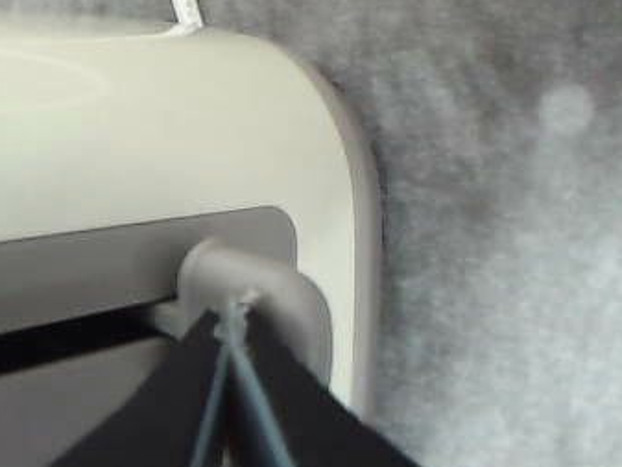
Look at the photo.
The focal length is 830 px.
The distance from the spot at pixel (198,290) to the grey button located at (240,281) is 0.009 m.
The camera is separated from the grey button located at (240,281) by 0.155 m.
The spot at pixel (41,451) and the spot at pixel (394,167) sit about 0.119 m from each other.
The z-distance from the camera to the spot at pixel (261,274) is 0.157 m.
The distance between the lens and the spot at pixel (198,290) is 0.158 m.
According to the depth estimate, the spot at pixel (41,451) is 0.143 m from the camera.
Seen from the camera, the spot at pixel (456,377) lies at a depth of 0.221 m.
